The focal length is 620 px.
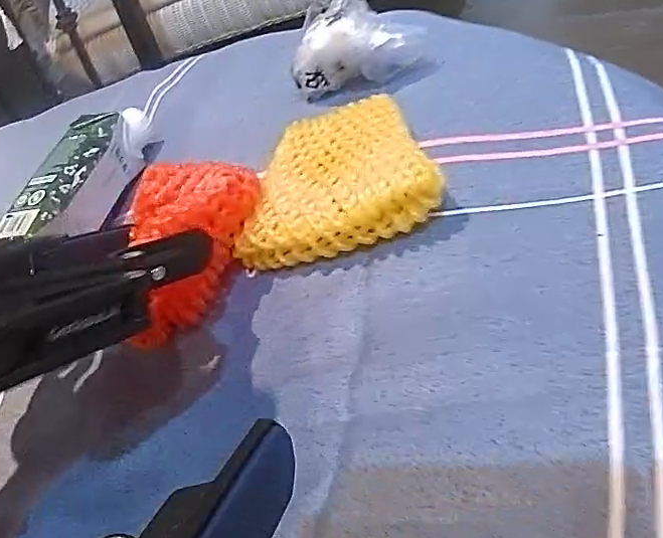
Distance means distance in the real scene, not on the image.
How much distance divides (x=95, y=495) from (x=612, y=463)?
0.631 ft

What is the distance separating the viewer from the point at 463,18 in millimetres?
1489

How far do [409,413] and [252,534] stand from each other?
0.110 metres

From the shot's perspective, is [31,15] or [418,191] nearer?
[418,191]

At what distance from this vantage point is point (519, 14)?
1.437 meters

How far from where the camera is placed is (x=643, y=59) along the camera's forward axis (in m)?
1.132

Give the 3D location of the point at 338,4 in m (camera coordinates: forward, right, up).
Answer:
(0.335, -0.003, 0.150)

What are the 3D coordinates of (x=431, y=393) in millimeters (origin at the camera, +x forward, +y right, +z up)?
(201, 32, -41)

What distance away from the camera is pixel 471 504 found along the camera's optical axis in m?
0.166

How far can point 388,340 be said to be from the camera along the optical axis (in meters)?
0.224

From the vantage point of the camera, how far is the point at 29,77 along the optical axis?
993 mm

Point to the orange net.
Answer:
(195, 208)

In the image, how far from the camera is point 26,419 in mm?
271

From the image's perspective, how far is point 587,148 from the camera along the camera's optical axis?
251 millimetres

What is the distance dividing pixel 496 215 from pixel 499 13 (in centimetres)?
142.3

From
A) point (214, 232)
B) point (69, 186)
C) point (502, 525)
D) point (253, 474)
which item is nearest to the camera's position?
point (253, 474)

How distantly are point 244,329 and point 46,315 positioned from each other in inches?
4.09

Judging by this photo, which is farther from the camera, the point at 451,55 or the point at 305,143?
the point at 451,55
